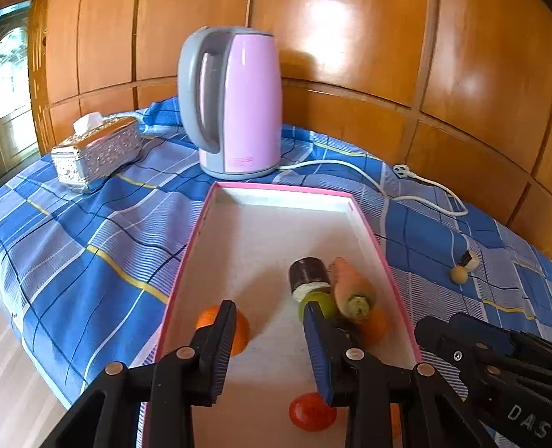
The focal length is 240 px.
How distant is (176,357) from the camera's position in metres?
0.069

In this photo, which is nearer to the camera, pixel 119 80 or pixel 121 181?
pixel 121 181

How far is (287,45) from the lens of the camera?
42.6cm

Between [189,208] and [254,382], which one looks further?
[189,208]

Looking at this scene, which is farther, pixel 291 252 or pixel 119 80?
pixel 119 80

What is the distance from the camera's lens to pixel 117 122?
14.64 inches

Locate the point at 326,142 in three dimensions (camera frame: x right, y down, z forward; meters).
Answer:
(0.111, -0.181, 0.504)

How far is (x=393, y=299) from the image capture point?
0.629ft

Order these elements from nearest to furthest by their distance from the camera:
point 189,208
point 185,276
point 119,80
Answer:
1. point 185,276
2. point 189,208
3. point 119,80

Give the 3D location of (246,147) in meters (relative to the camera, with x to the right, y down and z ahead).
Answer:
(-0.044, -0.117, 0.353)

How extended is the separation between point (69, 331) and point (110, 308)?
5.3 cm

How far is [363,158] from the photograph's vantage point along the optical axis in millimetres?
493

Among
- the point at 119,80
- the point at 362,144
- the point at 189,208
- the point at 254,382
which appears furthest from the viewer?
the point at 119,80

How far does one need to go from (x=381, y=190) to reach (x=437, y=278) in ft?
0.671

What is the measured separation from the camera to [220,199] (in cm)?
31.5

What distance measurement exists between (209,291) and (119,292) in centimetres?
9.2

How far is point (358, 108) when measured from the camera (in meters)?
0.463

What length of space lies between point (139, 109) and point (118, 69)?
0.182 metres

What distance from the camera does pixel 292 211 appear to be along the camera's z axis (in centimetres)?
31.8

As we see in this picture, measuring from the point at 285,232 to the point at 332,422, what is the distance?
210 mm

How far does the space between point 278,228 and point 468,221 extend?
16.39 inches

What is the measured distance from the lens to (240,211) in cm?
31.0

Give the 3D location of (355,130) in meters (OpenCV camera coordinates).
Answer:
(0.177, -0.212, 0.492)
